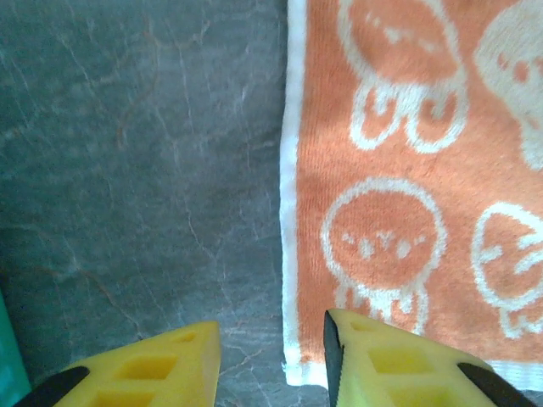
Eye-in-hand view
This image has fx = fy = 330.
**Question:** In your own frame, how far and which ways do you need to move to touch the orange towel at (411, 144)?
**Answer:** Right by 0.052 m, then up by 0.038 m, then forward by 0.054 m.

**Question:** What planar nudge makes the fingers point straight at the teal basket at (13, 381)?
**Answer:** Left by 0.097 m, then down by 0.043 m.

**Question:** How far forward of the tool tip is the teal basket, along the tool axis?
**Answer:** 0.013 m.

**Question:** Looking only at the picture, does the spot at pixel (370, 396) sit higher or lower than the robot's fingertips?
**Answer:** Lower.

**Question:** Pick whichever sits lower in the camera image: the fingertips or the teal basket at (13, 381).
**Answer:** The teal basket at (13, 381).

